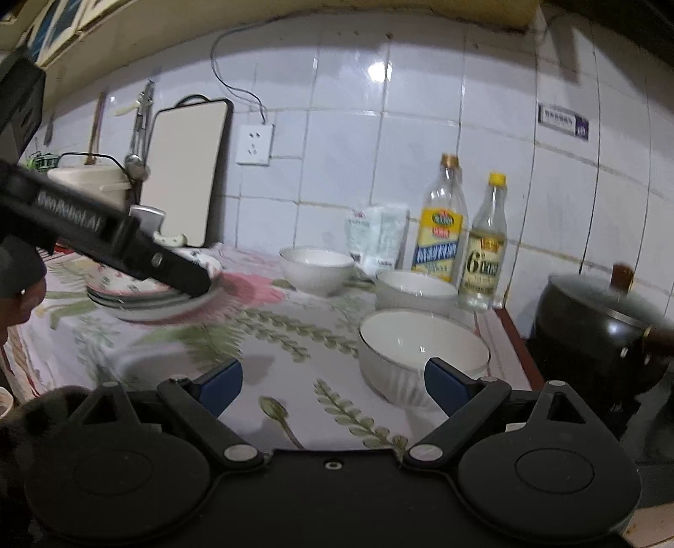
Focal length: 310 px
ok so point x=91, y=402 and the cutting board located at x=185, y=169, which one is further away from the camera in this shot the cutting board located at x=185, y=169
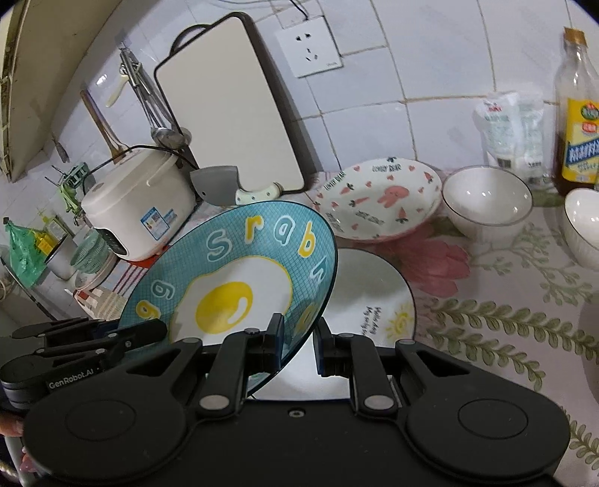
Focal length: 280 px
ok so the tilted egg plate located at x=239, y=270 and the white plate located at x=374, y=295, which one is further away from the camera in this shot the white plate
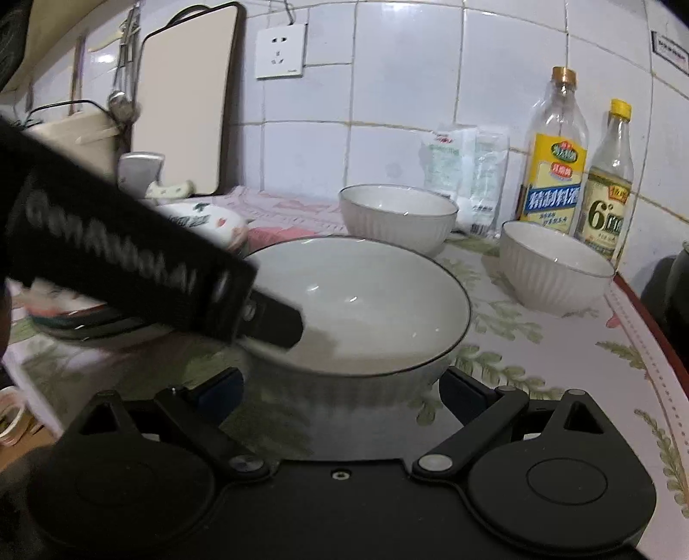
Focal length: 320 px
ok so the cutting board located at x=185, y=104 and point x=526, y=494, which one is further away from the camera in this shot the cutting board located at x=185, y=104
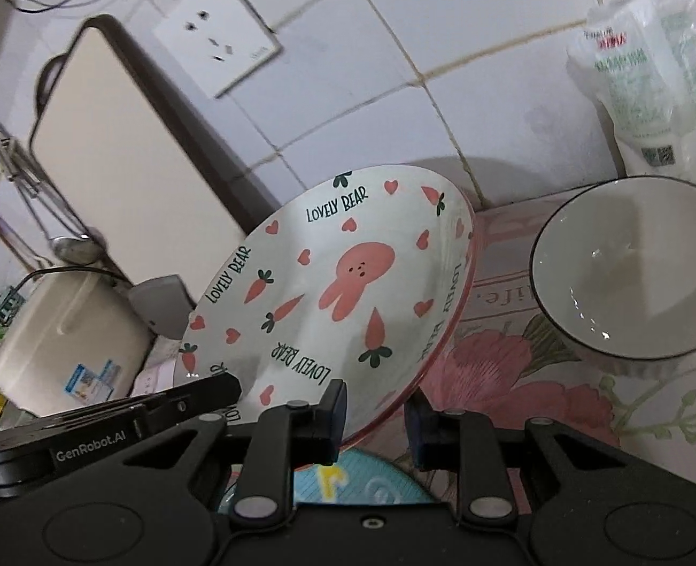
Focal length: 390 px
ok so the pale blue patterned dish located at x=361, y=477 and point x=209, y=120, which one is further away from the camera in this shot point x=209, y=120
